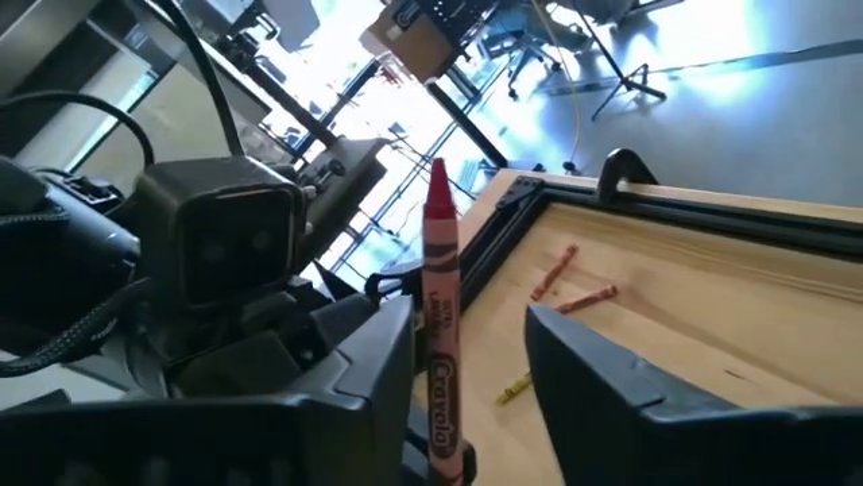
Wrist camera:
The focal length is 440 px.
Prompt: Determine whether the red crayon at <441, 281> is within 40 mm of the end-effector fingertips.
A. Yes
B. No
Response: A.

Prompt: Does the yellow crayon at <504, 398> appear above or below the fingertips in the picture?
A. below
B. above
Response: A.

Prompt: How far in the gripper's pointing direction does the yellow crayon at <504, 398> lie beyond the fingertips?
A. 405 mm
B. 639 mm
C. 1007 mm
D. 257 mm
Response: D.

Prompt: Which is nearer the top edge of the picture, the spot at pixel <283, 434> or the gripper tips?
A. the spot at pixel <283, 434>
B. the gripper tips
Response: B.

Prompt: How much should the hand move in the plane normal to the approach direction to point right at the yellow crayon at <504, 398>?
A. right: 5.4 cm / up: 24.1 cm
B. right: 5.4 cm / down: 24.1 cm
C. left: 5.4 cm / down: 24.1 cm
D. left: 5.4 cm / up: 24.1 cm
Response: B.

